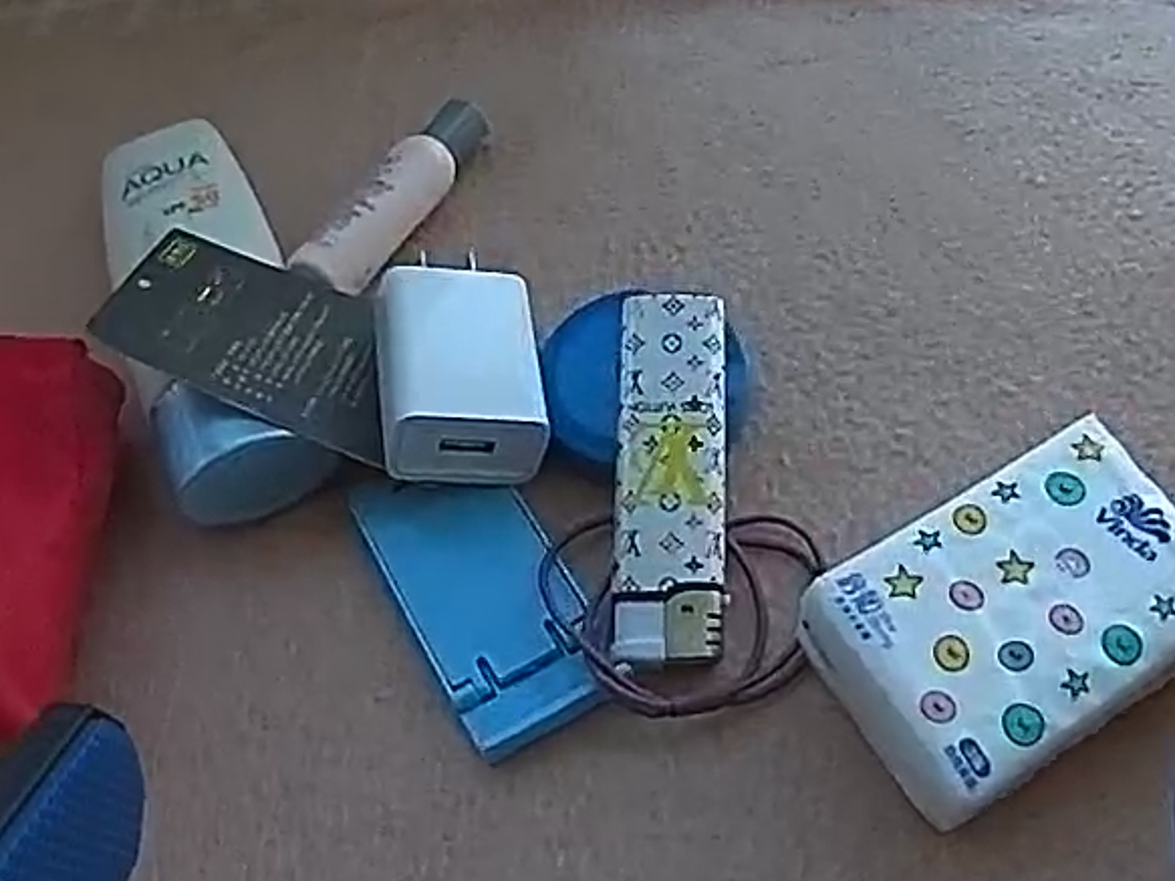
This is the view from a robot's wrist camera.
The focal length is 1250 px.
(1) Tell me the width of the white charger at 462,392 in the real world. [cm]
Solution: 3.6
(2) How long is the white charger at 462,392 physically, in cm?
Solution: 5.1
